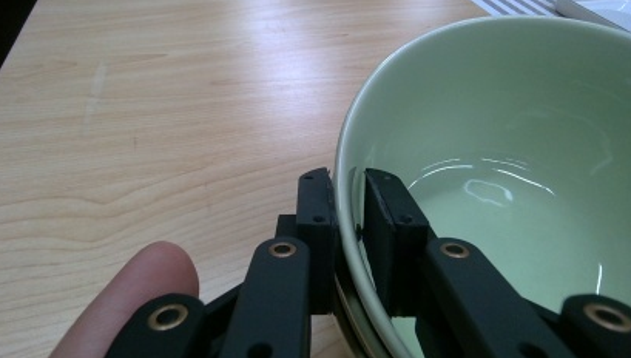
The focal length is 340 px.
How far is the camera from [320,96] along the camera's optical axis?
27.0cm

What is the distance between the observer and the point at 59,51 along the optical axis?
0.290m

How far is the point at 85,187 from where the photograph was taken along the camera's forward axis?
0.654 feet

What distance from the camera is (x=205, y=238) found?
0.599ft

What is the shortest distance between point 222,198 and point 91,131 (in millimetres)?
112

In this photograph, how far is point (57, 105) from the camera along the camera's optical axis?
0.245 meters

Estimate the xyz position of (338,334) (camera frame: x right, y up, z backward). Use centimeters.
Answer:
(1.1, -7.1, -15.4)

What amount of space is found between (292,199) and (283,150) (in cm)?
4.2

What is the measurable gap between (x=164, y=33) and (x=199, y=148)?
0.554 feet

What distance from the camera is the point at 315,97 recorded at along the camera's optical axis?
26.9 cm

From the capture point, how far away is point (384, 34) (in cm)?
34.6

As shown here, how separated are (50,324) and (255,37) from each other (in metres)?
0.276

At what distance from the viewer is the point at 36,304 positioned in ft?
0.509

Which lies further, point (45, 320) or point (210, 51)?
point (210, 51)

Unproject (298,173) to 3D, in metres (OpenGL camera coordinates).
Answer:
(-0.011, 0.003, -0.216)

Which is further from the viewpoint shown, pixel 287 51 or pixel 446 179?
pixel 287 51

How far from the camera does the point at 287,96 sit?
0.879 feet

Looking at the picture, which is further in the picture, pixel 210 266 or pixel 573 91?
pixel 210 266

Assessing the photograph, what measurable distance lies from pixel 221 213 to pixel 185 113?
97 millimetres

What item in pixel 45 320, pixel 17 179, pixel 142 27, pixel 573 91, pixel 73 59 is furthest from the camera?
pixel 142 27

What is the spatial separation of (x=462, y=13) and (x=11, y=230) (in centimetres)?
45.7

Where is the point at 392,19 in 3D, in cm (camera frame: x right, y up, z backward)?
(8.6, 17.8, -37.2)

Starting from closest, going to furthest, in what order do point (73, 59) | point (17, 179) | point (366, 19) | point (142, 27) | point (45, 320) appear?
point (45, 320)
point (17, 179)
point (73, 59)
point (142, 27)
point (366, 19)
